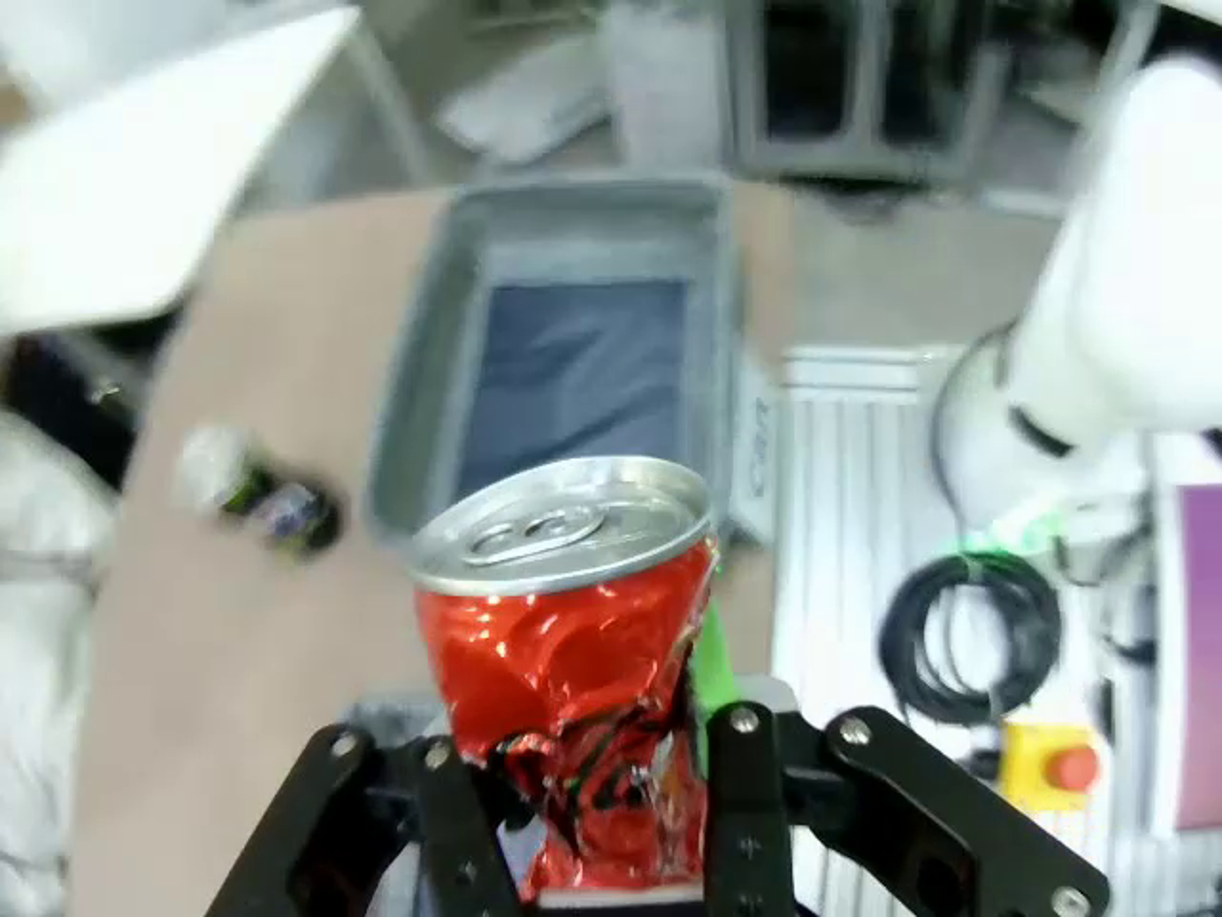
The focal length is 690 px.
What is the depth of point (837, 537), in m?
0.579
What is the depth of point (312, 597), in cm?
48.7
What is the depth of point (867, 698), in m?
0.522
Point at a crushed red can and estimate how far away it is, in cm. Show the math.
Position in the image: (562, 581)
Edge pixels: (438, 682), (684, 669)
Size in the image = sqrt((684 - 438)**2 + (682 - 669)**2) = 246 px
Physical size ~ 4.3 cm
Depth = focal length * physical size / size in the image = 690 * 4.3 / 246 = 12.1 cm
